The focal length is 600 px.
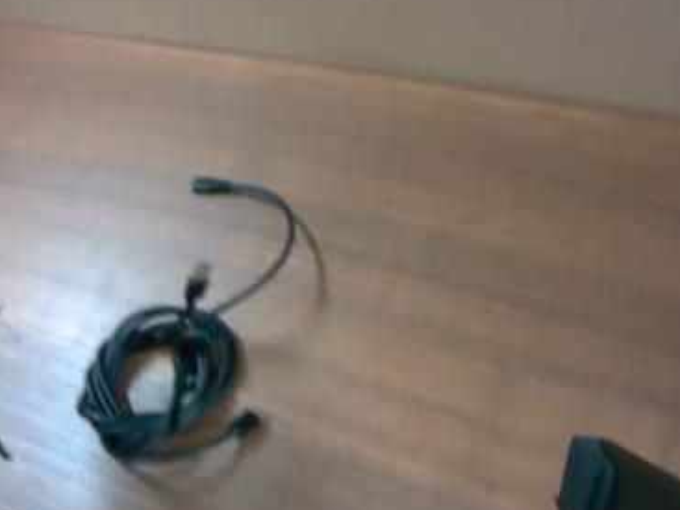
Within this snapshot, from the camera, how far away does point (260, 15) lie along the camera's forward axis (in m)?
0.64

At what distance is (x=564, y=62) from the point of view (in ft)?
1.86

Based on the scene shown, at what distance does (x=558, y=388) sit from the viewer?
438 millimetres

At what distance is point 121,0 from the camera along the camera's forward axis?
0.69m

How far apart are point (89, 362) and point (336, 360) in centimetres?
20.3

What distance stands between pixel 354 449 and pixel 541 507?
0.12 metres

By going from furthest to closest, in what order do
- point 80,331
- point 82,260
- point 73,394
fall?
point 82,260
point 80,331
point 73,394

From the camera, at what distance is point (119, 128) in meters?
0.64

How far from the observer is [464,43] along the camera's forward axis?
0.58 meters

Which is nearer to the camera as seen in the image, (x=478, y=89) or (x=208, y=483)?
(x=208, y=483)

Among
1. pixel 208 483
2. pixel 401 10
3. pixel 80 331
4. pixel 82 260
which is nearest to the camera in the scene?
pixel 208 483

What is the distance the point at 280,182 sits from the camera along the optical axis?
0.57 metres

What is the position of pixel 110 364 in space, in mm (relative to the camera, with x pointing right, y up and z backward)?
(-179, -85, -455)

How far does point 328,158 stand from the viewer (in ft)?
1.91

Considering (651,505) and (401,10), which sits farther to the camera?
(401,10)

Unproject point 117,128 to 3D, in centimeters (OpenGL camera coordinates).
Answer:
(-24.5, 13.9, -64.0)

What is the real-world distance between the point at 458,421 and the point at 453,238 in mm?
158

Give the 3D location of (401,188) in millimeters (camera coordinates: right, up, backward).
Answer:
(54, 61, -553)

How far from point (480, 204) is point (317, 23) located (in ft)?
0.86

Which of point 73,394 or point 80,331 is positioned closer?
point 73,394

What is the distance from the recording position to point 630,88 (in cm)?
56.5

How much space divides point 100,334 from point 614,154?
47.4cm

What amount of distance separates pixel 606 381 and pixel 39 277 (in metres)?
0.48
